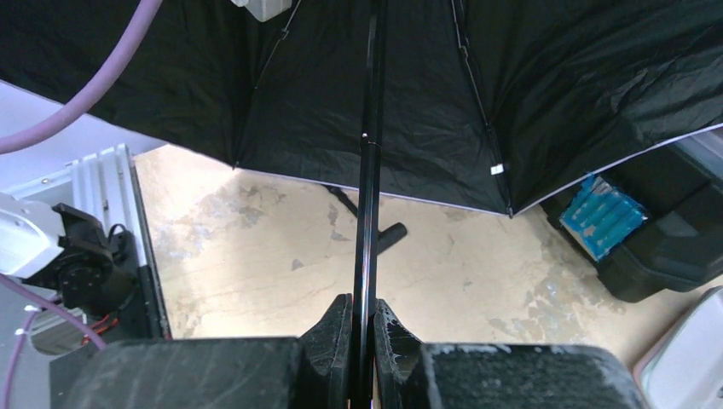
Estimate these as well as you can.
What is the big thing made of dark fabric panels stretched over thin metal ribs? It is an open umbrella.
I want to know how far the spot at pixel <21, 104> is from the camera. 0.531 meters
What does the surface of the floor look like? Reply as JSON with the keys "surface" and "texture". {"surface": "floor", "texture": "worn and blotchy, with patchy grey marks"}
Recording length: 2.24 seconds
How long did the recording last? 2.24 seconds
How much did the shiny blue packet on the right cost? Can't tell from the photo.
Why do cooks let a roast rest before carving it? Resting helps the meat hold on to its juices when it is cut.
